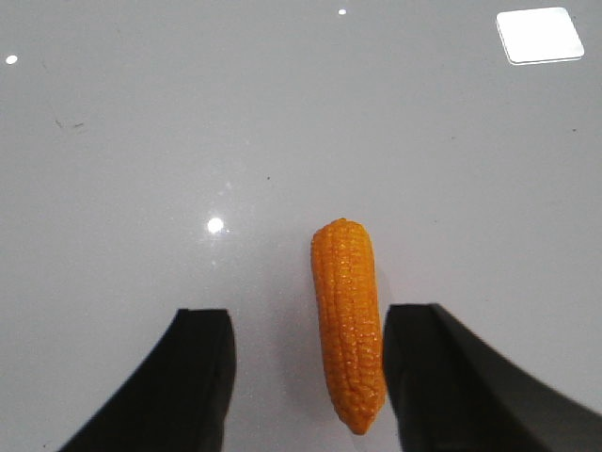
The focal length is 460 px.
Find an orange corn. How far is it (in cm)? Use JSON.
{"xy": [341, 247], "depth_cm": 31.0}
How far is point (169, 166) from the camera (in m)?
0.414
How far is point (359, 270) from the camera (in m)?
0.301
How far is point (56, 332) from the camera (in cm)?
34.5
